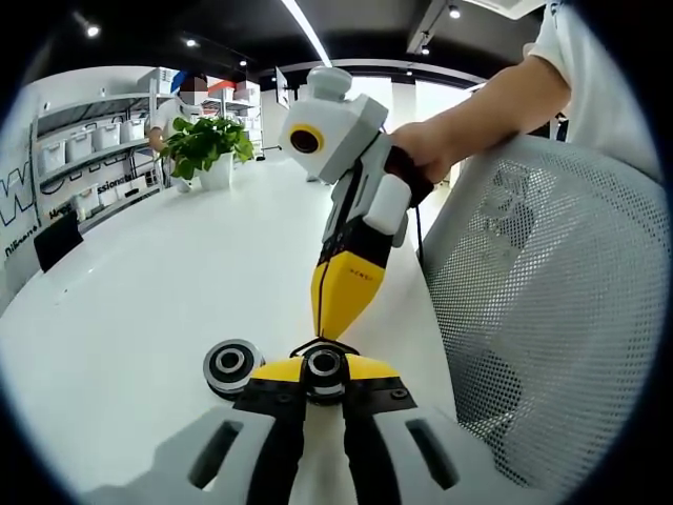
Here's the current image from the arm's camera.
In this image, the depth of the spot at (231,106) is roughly 3237 millimeters.
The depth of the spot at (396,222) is 119 millimeters.
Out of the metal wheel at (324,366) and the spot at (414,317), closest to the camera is the metal wheel at (324,366).
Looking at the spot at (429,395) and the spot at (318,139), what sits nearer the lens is the spot at (429,395).
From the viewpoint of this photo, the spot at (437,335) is 156 millimeters away.
